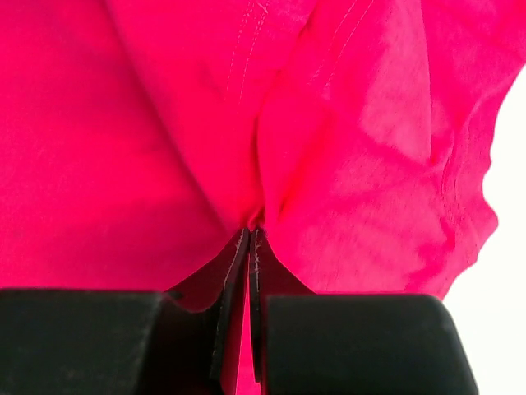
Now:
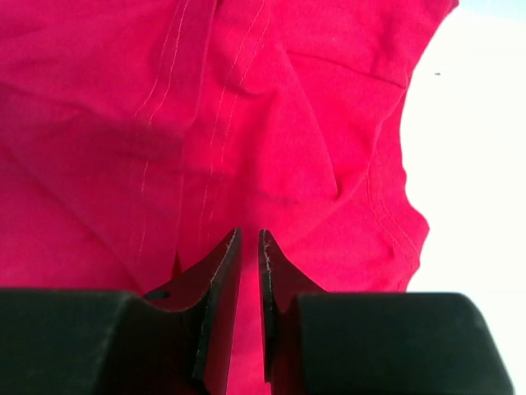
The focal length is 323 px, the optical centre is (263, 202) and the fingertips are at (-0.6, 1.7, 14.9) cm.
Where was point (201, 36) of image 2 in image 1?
out of view
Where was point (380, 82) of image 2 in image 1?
[499, 51]
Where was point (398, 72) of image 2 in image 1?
[522, 43]
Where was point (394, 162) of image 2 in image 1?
[481, 146]
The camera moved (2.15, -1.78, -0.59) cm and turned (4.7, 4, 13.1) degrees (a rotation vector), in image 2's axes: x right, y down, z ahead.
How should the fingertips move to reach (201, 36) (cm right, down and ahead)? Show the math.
Match in image 1: out of view, so can't triangulate
Depth by eye ≈ 13.4 cm
Right of the camera = (x - centre x) * depth / focal length = (201 - 263) * 13.4 / 323 = -2.6 cm
Down from the camera = (y - centre y) * depth / focal length = (36 - 202) * 13.4 / 323 = -6.9 cm
From the fingertips = (right, down, depth) - fingertips = (-2.6, -6.9, 13.4) - (-0.6, 1.7, 14.9) = (-2.0, -8.6, -1.5) cm
Is that point where the fingertips would close? no
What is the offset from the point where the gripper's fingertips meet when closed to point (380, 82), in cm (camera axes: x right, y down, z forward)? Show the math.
Match in image 1: (499, 51)
Lens distortion: small
Corrected for the turn = (499, 51) rotated by (-4.7, -4, -13.1) degrees = (425, 45)
Shift in x = 425 - 380 = 45 px
Pixels from centre = 425 - 263 = 162 px
Depth = (focal length * move right - pixels from centre * move ahead) / shift = (323 * 2.15 - 162 * (-0.59)) / 45 = (694.45 - (-95.58)) / 45 = 790.03 / 45 = 17.6 cm
Right of the camera = (x - centre x) * depth / focal length = (380 - 263) * 17.6 / 323 = 6.4 cm
Down from the camera = (y - centre y) * depth / focal length = (82 - 202) * 17.6 / 323 = -6.5 cm
From the fingertips = (right, down, depth) - fingertips = (6.4, -6.5, 17.6) - (-0.6, 1.7, 14.9) = (7.0, -8.2, 2.7) cm
Is that point where the fingertips would close? no
